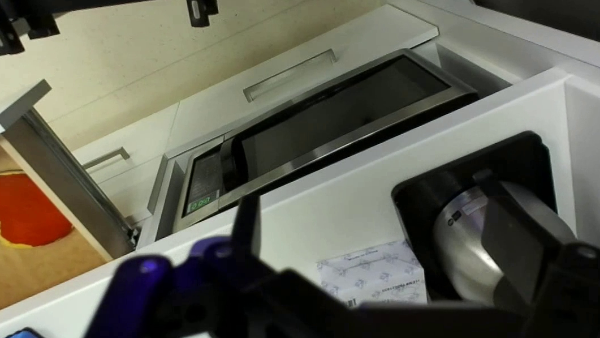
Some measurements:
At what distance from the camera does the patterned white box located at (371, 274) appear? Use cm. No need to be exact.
Maybe 59 cm.
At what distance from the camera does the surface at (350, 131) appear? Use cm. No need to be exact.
Maybe 72 cm.
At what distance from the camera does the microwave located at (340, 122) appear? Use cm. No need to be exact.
Maybe 76 cm.
